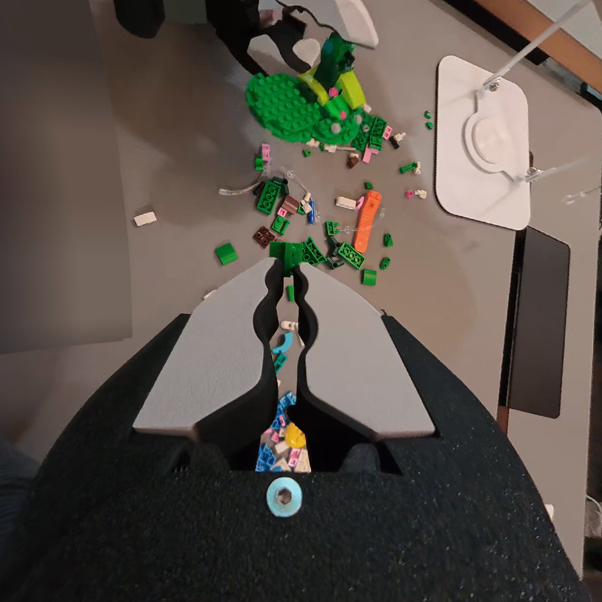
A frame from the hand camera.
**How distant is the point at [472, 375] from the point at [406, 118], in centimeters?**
About 33.3 centimeters

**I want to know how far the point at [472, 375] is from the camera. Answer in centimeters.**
About 39.0 centimeters

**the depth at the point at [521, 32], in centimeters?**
About 44.4 centimeters

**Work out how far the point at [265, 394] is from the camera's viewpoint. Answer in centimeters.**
About 7.1 centimeters

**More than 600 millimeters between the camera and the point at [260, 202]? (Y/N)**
N

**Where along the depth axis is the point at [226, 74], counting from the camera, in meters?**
About 0.298 meters

